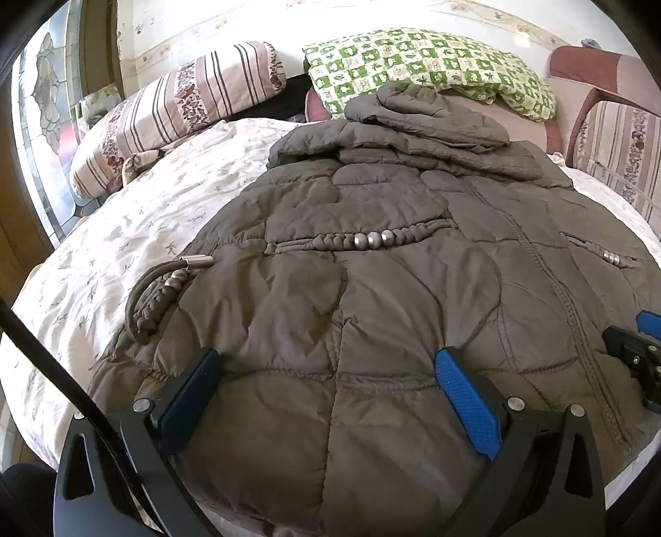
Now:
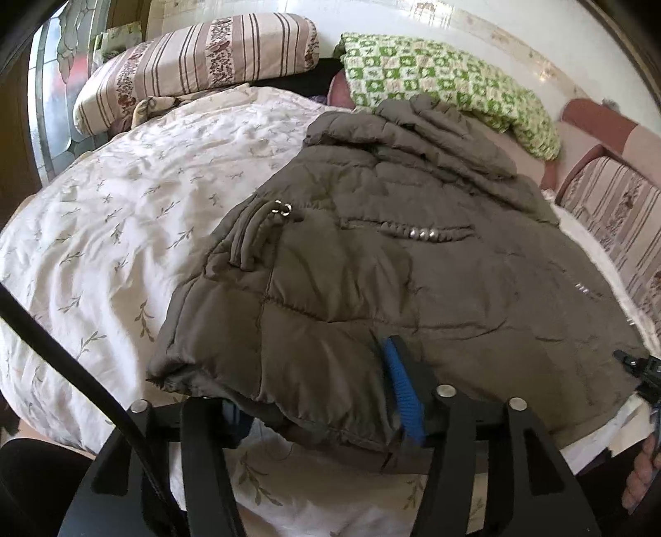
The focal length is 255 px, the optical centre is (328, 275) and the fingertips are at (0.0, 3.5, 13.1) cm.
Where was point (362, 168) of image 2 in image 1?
[317, 179]
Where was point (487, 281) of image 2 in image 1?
[459, 290]
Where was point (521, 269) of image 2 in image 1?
[516, 259]
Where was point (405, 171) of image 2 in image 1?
[369, 168]
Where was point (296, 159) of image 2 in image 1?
[247, 188]
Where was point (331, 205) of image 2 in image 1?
[261, 230]
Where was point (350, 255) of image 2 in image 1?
[254, 293]
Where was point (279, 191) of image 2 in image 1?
[208, 233]
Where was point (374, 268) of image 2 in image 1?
[276, 305]
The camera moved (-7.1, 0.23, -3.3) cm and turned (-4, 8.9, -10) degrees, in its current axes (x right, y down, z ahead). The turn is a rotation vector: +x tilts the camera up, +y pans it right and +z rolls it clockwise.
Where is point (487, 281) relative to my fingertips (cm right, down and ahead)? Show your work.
Match in image 1: (459, 290)
Lens distortion: too large to triangulate
Depth ≈ 16.7 cm
Right of the camera ≈ 12.1 cm
Down from the camera ≈ 0.5 cm
Offset = (right, down, depth) − fingertips = (12.1, 0.5, 16.7) − (0.0, 3.5, 13.1) = (12.1, -3.0, 3.6) cm
Would closing now pinch that exact spot? no
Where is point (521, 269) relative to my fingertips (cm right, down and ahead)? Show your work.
Match in image 1: (516, 259)
Lens distortion: too large to triangulate
Depth ≈ 18.5 cm
Right of the camera ≈ 17.7 cm
Down from the camera ≈ -0.5 cm
Offset = (right, down, depth) − fingertips = (17.7, -0.5, 18.5) − (0.0, 3.5, 13.1) = (17.7, -4.0, 5.4) cm
Would closing now pinch that exact spot? no
